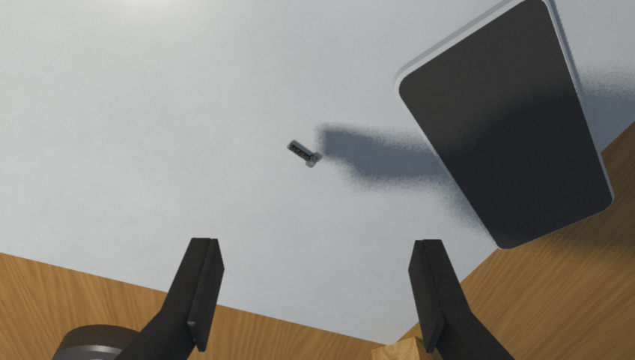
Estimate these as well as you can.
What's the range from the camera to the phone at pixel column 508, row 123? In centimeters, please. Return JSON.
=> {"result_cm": 20.0}
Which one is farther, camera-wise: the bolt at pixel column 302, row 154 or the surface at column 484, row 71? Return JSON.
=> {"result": "bolt at pixel column 302, row 154"}
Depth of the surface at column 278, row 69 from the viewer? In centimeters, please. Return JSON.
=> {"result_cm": 18.9}
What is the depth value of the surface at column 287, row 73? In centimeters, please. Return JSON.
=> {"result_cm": 19.0}
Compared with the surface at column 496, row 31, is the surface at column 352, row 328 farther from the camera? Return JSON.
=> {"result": true}
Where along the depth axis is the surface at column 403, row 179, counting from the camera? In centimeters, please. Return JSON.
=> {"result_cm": 23.2}
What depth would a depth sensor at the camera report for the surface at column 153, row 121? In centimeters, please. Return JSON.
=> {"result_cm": 20.6}
